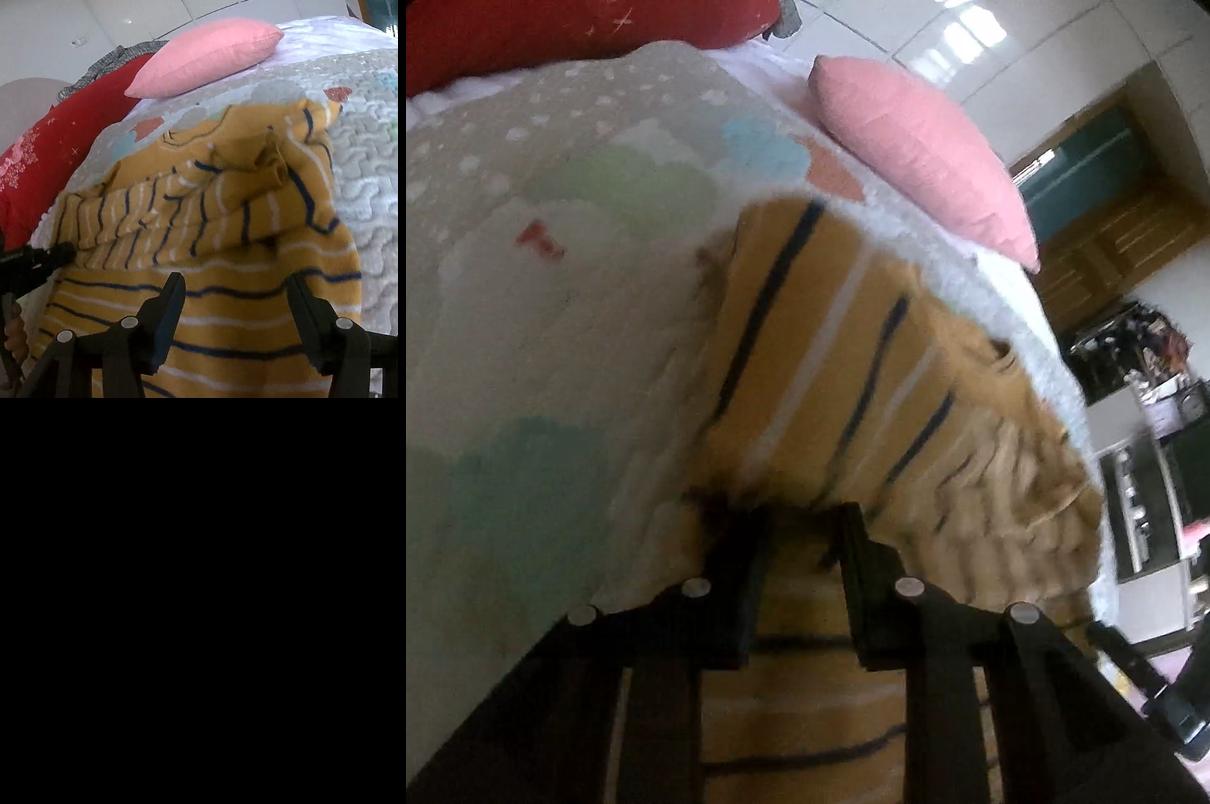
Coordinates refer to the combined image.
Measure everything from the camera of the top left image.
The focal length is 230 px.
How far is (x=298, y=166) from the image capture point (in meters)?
0.158

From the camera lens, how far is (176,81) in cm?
50.0

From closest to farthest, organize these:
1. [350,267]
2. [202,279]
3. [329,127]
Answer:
1. [350,267]
2. [202,279]
3. [329,127]

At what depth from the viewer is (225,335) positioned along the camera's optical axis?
0.414ft

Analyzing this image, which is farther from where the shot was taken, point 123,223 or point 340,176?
point 123,223

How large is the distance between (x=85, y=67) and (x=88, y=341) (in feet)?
7.261

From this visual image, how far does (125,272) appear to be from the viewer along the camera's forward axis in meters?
0.216

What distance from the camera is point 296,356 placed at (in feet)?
0.308

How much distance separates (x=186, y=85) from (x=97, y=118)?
0.327 m

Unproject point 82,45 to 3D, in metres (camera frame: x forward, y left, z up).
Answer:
(1.561, 1.111, 1.379)

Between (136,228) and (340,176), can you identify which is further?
(136,228)

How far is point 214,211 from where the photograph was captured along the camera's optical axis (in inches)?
7.47

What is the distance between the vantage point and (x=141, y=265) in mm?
208

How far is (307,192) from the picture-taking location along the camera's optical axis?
14.7cm

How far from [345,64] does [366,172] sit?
294mm

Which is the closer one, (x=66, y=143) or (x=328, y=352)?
(x=328, y=352)

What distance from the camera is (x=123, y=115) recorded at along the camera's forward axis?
75.9cm

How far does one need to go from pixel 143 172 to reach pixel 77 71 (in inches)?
73.78

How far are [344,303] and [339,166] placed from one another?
13.0 cm

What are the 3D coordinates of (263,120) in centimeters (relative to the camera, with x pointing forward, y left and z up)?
(26.6, -7.6, 9.8)

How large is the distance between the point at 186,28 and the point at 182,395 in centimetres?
217.7

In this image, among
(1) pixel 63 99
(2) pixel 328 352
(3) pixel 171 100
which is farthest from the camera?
(1) pixel 63 99

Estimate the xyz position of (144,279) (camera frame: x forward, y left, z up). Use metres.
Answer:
(0.197, 0.051, -0.071)
